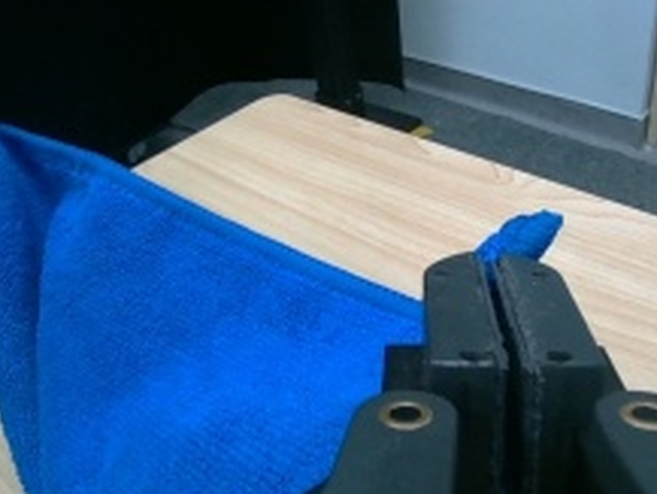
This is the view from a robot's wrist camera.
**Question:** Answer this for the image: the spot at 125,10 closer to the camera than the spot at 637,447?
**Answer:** Nope.

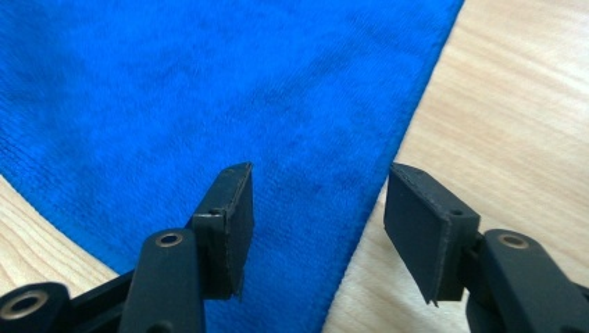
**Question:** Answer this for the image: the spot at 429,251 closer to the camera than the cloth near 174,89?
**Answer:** Yep.

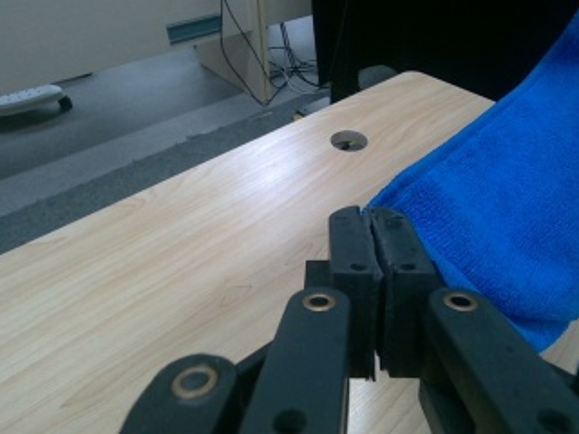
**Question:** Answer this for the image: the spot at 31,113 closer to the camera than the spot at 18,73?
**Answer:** Nope.

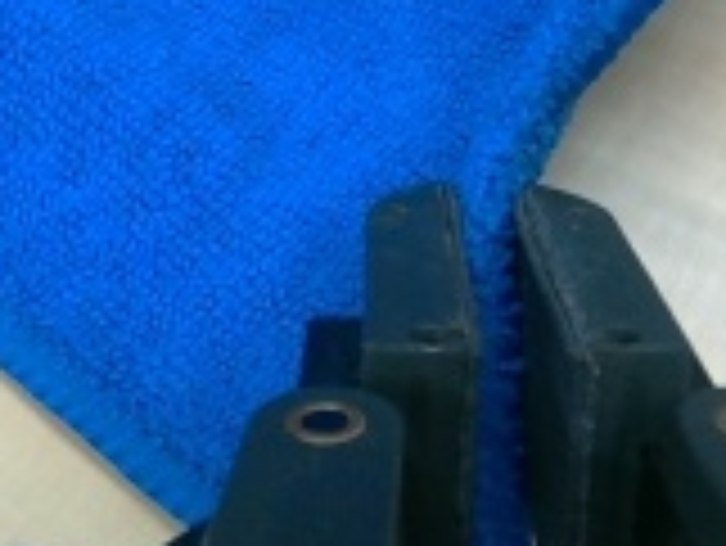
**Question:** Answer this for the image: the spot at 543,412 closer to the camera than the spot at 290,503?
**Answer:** Nope.

